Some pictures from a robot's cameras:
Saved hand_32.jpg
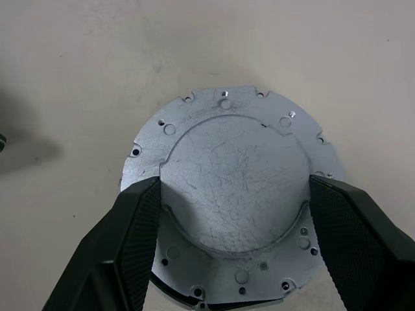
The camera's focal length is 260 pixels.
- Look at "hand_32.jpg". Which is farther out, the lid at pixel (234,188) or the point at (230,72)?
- I'd go with the point at (230,72).
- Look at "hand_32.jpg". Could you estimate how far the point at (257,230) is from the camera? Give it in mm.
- That's 92 mm.
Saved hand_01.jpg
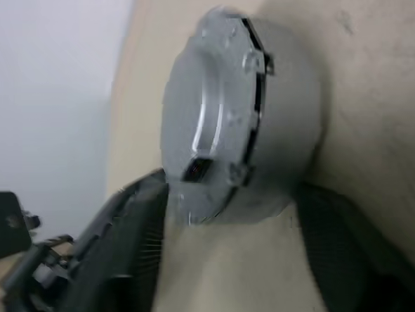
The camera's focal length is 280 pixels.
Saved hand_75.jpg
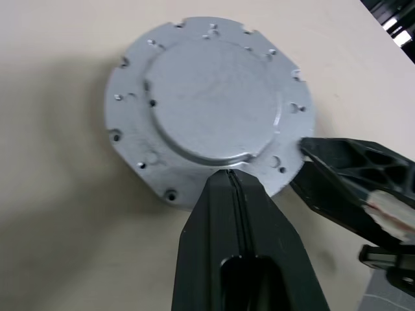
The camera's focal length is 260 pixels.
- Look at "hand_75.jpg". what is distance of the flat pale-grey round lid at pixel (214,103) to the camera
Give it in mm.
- Somewhere near 104 mm.
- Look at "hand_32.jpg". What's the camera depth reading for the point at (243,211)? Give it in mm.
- I'd say 93 mm.
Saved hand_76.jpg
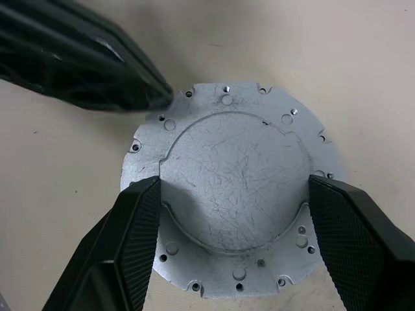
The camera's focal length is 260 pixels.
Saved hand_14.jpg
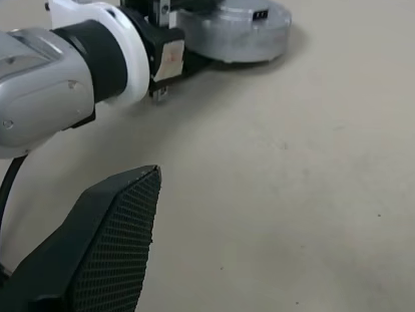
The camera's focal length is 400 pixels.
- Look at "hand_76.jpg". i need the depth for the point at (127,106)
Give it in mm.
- About 91 mm.
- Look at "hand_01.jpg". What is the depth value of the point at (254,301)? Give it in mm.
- Maybe 113 mm.
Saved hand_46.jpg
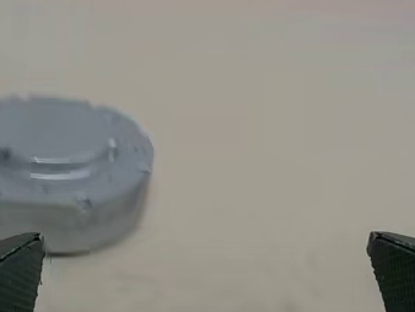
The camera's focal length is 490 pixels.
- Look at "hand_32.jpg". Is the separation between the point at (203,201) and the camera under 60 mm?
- No
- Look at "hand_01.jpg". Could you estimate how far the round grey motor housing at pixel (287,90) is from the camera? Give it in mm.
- Estimated at 78 mm.
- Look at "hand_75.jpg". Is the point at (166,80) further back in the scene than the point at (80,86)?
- No
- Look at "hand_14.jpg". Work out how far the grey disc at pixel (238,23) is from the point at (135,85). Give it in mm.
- 79 mm
